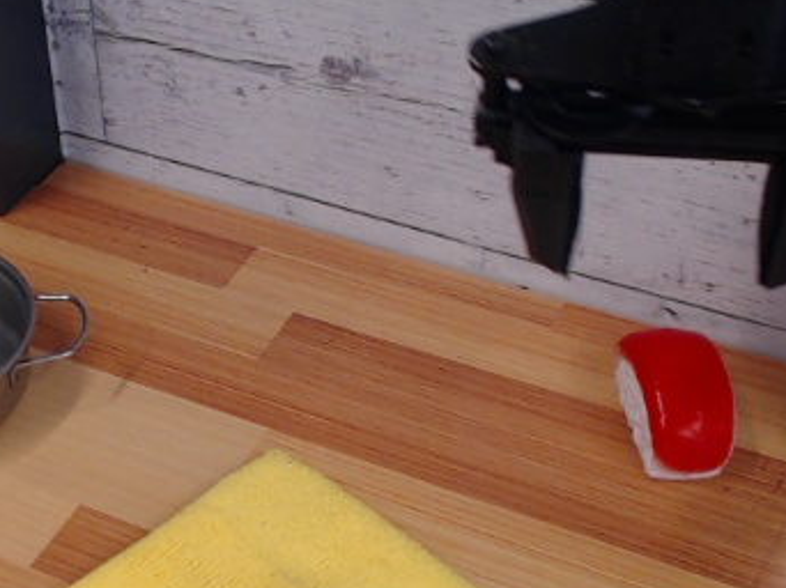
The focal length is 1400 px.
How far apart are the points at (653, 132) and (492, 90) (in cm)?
3.9
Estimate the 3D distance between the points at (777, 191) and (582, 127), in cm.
5.8
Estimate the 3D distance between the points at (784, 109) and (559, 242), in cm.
6.1
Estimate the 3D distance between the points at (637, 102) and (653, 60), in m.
0.030
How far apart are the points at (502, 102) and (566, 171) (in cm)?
2.3
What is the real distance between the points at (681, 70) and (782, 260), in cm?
6.7
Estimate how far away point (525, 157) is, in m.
0.333
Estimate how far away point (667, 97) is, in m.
0.311
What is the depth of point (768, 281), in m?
0.355
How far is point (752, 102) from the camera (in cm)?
30.9
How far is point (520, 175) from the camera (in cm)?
33.9
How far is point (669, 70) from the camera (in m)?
0.306
